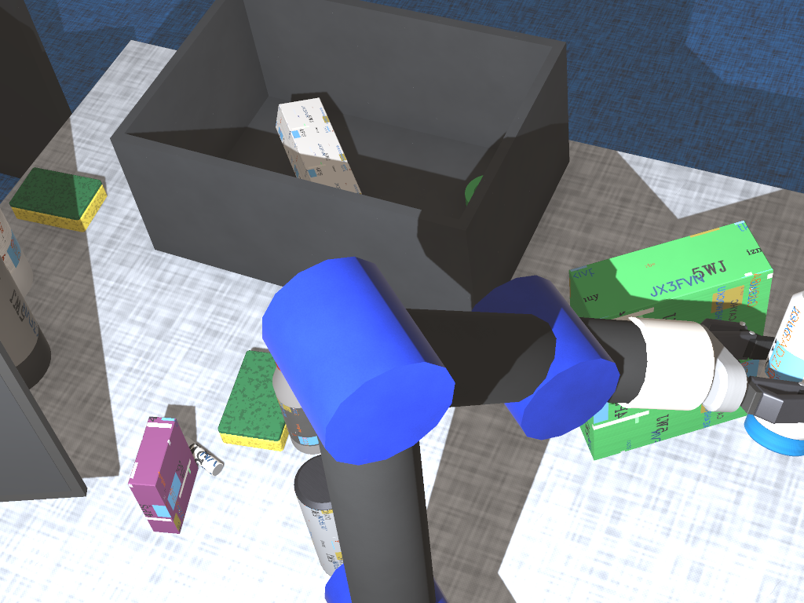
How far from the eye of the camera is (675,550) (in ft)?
3.825

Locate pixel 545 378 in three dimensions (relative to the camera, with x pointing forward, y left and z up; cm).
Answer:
(89.6, -9.6, -5.2)

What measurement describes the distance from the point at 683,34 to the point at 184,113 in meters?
1.647

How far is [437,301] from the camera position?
51.19 inches

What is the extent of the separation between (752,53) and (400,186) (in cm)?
151.1

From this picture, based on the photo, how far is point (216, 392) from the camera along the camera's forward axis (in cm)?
132.8

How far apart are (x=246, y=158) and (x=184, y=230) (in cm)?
15.9

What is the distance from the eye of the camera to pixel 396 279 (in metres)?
1.301

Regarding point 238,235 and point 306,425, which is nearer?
point 306,425

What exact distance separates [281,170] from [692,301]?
0.579m

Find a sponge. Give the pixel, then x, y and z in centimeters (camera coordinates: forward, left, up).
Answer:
(254, 407), at (128.1, 14.0, -10.1)

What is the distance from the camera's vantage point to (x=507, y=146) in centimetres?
125.2

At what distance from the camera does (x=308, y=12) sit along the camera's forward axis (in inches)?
56.69

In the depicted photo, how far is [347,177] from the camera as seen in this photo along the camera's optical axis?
4.639 ft

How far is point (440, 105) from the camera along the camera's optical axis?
4.809 ft

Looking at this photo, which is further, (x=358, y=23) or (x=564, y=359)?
(x=358, y=23)

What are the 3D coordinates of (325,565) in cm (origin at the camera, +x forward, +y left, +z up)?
(117.2, 6.7, -23.0)

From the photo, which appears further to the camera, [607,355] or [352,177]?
[352,177]
